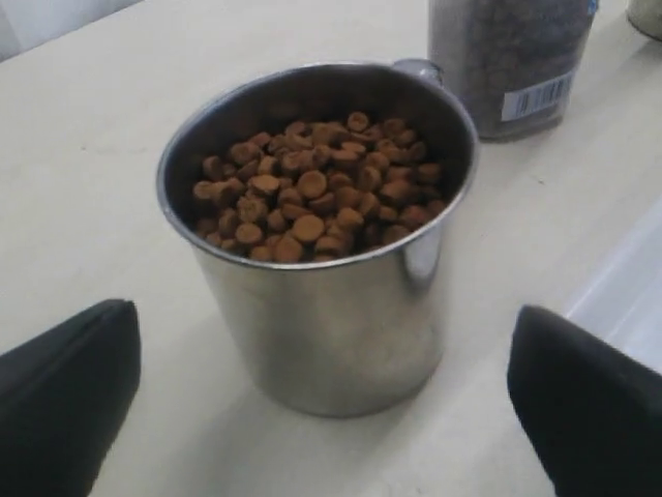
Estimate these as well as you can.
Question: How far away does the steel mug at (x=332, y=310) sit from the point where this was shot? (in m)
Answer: 0.119 m

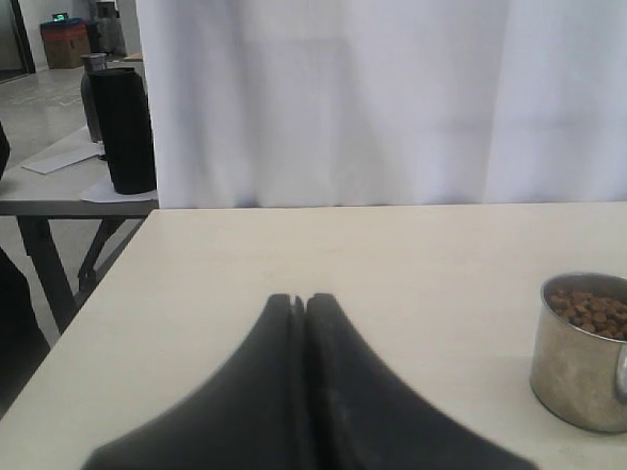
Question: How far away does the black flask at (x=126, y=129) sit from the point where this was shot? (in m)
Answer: 0.759 m

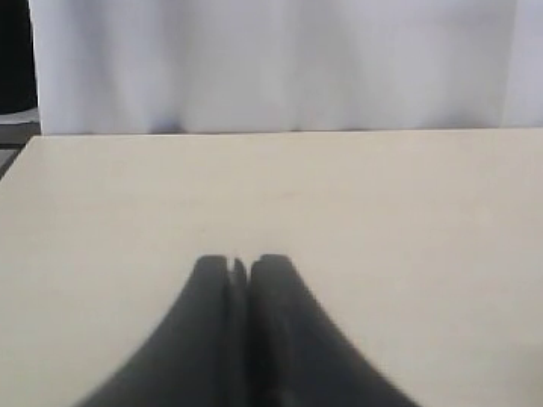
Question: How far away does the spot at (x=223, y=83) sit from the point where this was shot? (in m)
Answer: 0.685 m

